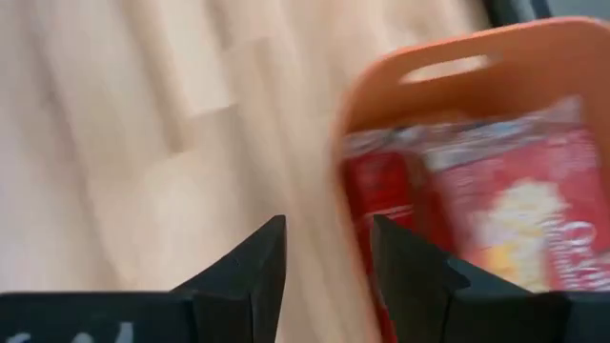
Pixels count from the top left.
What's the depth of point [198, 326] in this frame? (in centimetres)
Estimated at 3.6 centimetres.

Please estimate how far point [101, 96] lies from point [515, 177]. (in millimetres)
Straight line: 314 millimetres.

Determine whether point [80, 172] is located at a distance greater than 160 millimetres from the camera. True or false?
true

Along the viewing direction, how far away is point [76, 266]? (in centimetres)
Roughly 24.4 centimetres.

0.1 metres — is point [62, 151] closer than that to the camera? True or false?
false

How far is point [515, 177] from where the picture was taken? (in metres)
Around 0.183 metres.

